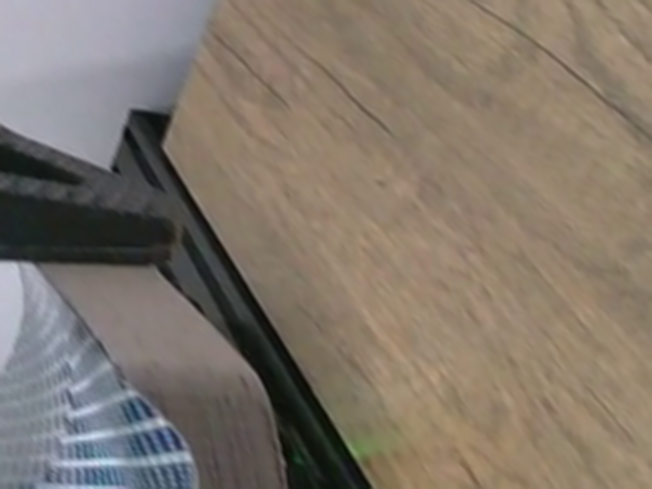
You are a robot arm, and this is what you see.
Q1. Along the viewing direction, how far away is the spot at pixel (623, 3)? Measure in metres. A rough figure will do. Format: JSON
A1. {"value_m": 0.33}

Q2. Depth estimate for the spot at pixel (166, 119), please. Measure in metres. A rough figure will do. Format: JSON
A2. {"value_m": 0.65}

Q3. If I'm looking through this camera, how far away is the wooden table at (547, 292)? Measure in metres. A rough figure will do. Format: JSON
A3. {"value_m": 0.35}

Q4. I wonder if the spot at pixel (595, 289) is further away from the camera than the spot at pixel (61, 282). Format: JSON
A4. {"value": true}

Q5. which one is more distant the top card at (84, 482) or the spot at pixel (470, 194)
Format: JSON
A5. {"value": "spot at pixel (470, 194)"}

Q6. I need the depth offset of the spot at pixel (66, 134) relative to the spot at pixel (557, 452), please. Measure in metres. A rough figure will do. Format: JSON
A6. {"value_m": 0.30}

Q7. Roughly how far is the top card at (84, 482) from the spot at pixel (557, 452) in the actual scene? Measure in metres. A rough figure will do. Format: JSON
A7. {"value_m": 0.25}

